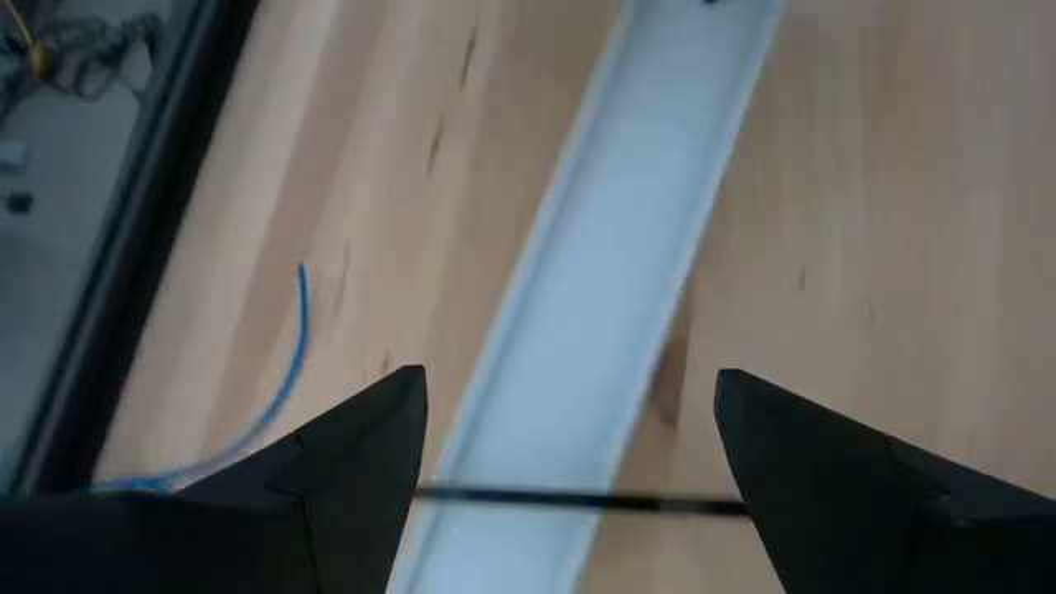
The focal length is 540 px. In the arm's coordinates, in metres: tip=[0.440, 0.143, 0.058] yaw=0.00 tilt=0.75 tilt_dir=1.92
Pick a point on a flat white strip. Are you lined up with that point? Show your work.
Flat white strip: at (612, 282)
Going straight down, the gripper lands at: (626, 427)
Offset right in the image ~ -0.001 m
Offset up in the image ~ 0.047 m
Image right, in the arm's axes = (cos(yaw), sin(yaw)) = (cos(0.00), sin(0.00)) = (1.000, 0.000)
Image up, in the arm's axes = (-sin(yaw), cos(yaw)) = (0.000, 1.000)
Move = offset right * image right + offset up * image up = -0.001 * (1.000, 0.000) + 0.047 * (0.000, 1.000) = (-0.001, 0.047) m
Target = tip + move = (0.440, 0.143) + (-0.001, 0.047) = (0.439, 0.190) m
Length of the move = sqrt((-0.001)**2 + 0.047**2) = 0.047 m
Lined up (within 0.02 m)? 0.047 >= 0.02, so no
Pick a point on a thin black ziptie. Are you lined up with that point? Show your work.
Thin black ziptie: at (578, 499)
Going straight down, the gripper lands at: (626, 427)
Offset right in the image ~ -0.016 m
Offset up in the image ~ -0.020 m
Image right, in the arm's axes = (cos(yaw), sin(yaw)) = (cos(0.00), sin(0.00)) = (1.000, 0.000)
Image up, in the arm's axes = (-sin(yaw), cos(yaw)) = (0.000, 1.000)
Move = offset right * image right + offset up * image up = -0.016 * (1.000, 0.000) + (-0.020) * (0.000, 1.000) = (-0.016, -0.020) m
Target = tip + move = (0.440, 0.143) + (-0.016, -0.020) = (0.424, 0.123) m
Length of the move = sqrt((-0.016)**2 + (-0.020)**2) = 0.026 m
Lined up (within 0.02 m)? 0.026 >= 0.02, so no
